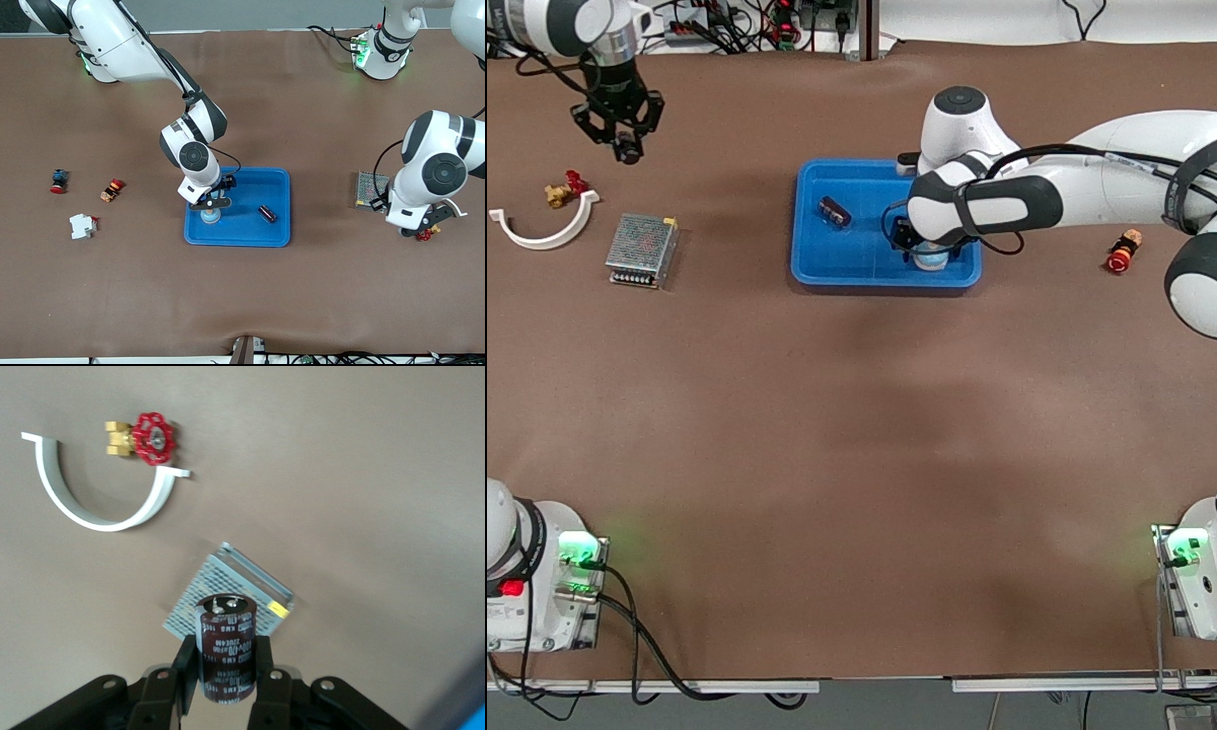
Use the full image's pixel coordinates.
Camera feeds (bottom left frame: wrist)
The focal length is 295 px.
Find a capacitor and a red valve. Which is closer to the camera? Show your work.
Capacitor: at (225, 628), depth ≈ 12.8 cm
Red valve: at (154, 437), depth ≈ 28.7 cm
Depths: 12.8 < 28.7
Closer to the camera: capacitor
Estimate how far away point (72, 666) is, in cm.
43.6
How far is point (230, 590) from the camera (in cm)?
30.7
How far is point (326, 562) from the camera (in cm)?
31.6
